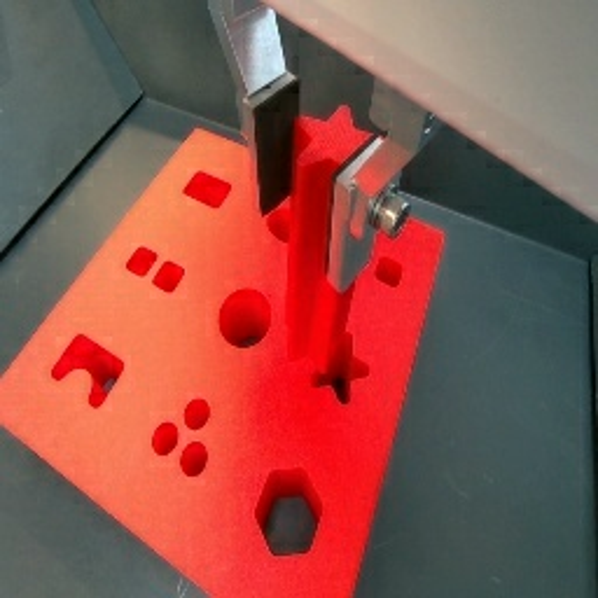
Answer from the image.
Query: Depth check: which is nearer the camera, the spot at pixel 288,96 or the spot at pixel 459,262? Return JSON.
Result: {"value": "spot at pixel 288,96"}
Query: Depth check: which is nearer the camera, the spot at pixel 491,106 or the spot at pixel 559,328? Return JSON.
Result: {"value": "spot at pixel 491,106"}
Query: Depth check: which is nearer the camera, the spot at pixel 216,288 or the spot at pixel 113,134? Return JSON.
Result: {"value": "spot at pixel 216,288"}
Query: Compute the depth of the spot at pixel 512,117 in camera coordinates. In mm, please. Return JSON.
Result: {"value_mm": 61}
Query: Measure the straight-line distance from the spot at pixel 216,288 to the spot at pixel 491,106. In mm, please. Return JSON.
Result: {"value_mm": 213}
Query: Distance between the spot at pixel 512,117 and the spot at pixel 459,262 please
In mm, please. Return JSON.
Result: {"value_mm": 290}
